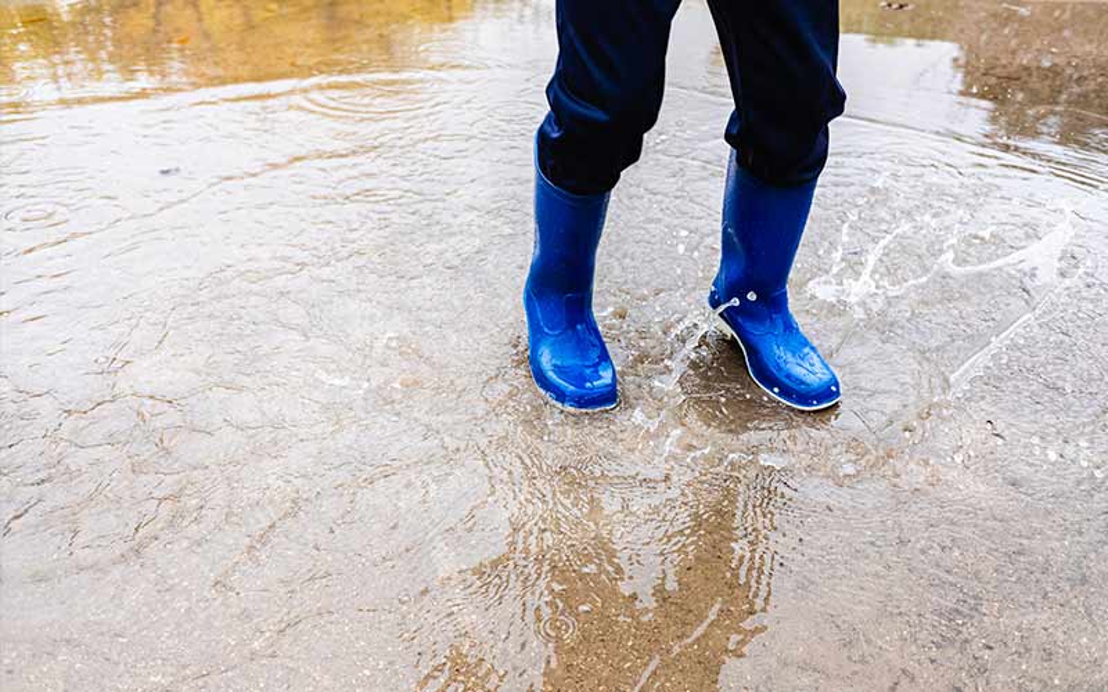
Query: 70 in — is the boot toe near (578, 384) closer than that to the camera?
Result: Yes.
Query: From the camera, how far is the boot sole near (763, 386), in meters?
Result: Relative to the camera, the boot sole near (763, 386) sits at a depth of 1.145 m.
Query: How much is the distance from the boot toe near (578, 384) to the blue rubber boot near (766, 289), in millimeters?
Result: The distance from the boot toe near (578, 384) to the blue rubber boot near (766, 289) is 198 mm.
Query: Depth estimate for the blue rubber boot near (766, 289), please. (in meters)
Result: The range from the camera to the blue rubber boot near (766, 289) is 1.152 m.
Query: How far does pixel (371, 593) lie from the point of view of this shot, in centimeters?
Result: Looking through the camera, pixel (371, 593) is about 94.2 cm away.
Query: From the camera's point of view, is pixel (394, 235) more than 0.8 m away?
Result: Yes.
